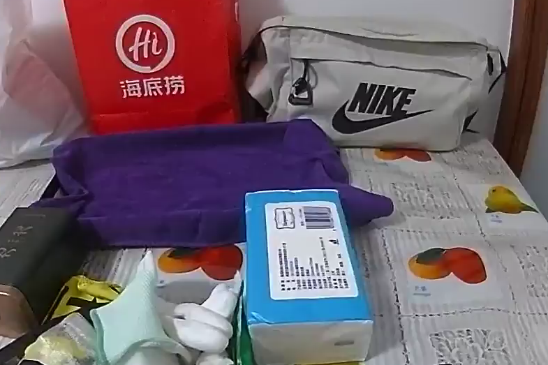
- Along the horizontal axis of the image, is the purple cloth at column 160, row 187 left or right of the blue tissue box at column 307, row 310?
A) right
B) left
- B
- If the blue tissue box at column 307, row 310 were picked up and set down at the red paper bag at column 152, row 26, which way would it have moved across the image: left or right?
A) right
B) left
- B
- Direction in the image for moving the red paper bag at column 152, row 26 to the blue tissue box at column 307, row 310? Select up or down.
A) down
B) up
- A
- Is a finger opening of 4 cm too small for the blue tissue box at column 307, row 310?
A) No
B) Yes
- B
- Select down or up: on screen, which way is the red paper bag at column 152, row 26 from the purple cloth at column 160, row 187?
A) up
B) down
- A
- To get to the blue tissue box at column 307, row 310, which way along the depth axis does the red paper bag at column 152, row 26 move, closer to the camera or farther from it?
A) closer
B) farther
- A
